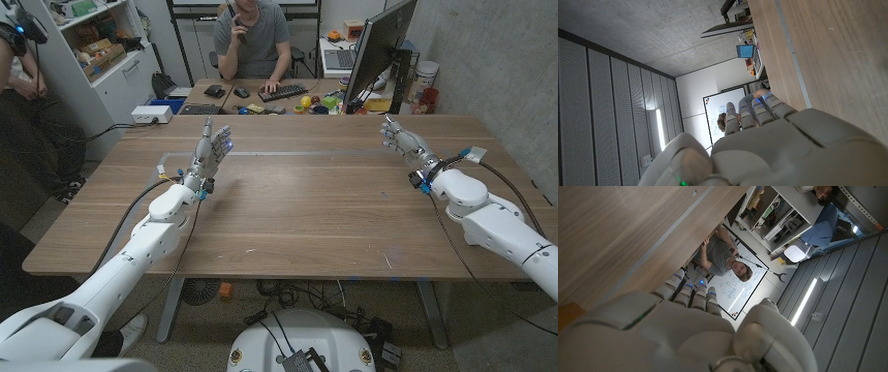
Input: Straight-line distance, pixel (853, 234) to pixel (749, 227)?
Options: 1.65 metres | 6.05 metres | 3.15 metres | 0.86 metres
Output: 1.65 metres
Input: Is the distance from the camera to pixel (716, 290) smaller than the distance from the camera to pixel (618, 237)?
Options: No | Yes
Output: No
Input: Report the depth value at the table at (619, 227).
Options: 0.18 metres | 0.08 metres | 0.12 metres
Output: 0.18 metres
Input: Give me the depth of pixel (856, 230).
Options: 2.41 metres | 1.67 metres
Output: 1.67 metres
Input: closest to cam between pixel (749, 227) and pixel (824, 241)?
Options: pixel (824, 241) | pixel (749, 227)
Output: pixel (824, 241)
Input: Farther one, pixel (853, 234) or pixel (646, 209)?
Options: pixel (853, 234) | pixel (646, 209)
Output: pixel (853, 234)
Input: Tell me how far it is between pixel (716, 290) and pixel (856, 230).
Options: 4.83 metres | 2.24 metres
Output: 2.24 metres
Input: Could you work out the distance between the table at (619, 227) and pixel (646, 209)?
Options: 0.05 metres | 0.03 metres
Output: 0.05 metres
